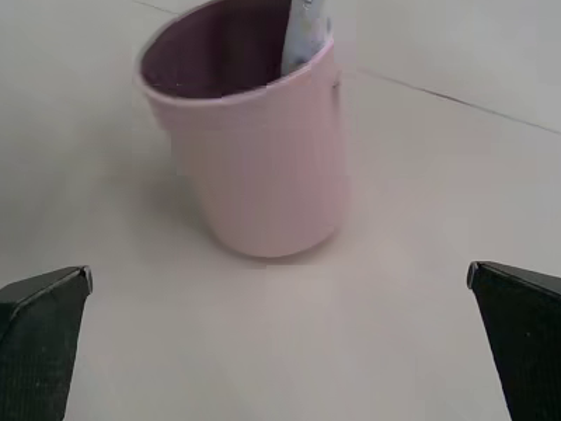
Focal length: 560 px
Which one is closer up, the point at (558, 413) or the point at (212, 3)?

The point at (558, 413).

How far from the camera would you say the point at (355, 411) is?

~0.214 m.

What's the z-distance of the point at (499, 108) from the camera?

~0.325 m.

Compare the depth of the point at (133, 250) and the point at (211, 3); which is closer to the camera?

The point at (211, 3).

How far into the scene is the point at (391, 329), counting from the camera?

~0.237 m.

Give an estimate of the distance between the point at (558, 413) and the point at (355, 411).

~0.149 m.

